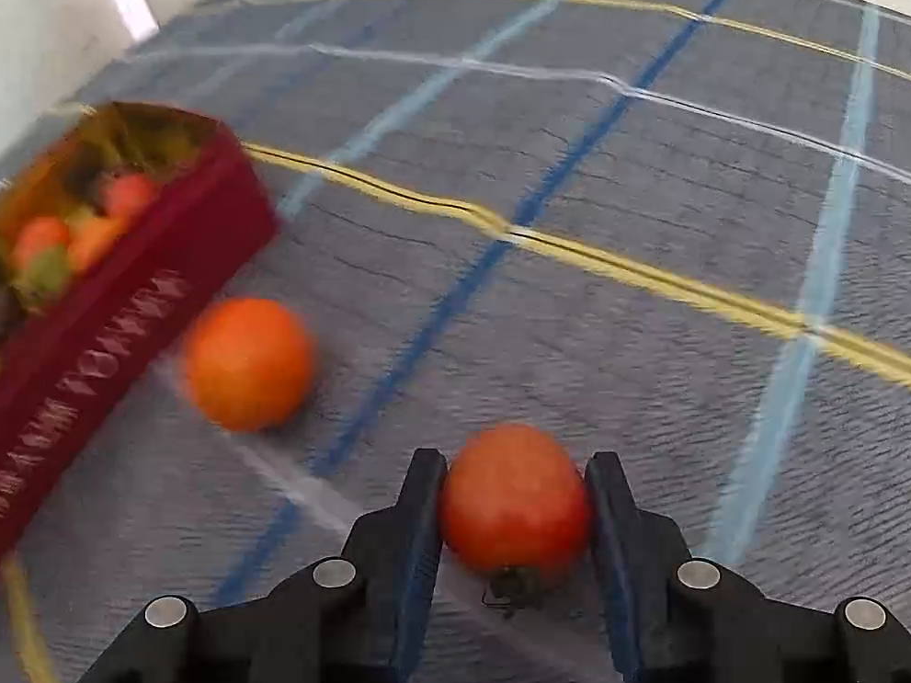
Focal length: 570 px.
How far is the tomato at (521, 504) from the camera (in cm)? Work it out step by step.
Physical span ~ 2.9 cm
Edges: (451, 551), (578, 467)
Span in the image = sqrt((578 - 451)**2 + (551 - 467)**2) = 152 px
Depth = focal length * physical span / span in the image = 570 * 2.9 / 152 = 10.9 cm
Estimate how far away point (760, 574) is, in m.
0.115
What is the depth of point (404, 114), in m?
0.264
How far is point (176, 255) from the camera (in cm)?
18.0
